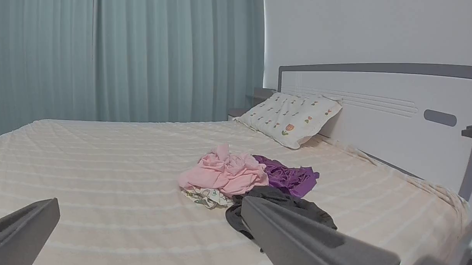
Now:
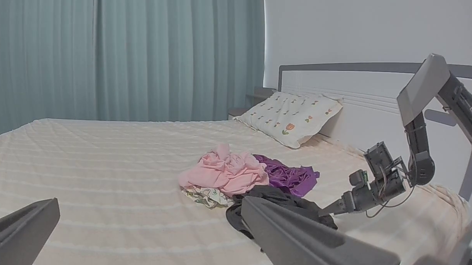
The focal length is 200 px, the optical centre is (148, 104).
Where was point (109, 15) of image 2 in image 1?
[109, 16]
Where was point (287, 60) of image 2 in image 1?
[287, 61]
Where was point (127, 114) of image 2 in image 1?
[127, 114]
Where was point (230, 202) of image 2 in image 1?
[230, 202]
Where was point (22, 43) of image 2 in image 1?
[22, 44]
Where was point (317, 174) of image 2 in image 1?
[317, 174]
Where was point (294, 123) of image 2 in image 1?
[294, 123]
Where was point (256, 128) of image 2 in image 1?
[256, 129]
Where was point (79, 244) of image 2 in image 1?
[79, 244]
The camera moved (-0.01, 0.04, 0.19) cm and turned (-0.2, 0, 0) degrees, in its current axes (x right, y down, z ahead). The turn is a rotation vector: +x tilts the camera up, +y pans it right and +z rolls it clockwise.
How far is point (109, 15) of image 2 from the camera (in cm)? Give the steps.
Same point in image 1: (109, 16)
Lens distortion: too large to triangulate
Estimated depth: about 175.0 cm
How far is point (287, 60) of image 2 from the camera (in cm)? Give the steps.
Same point in image 1: (287, 61)
Lens distortion: too large to triangulate
Estimated depth: about 139.2 cm
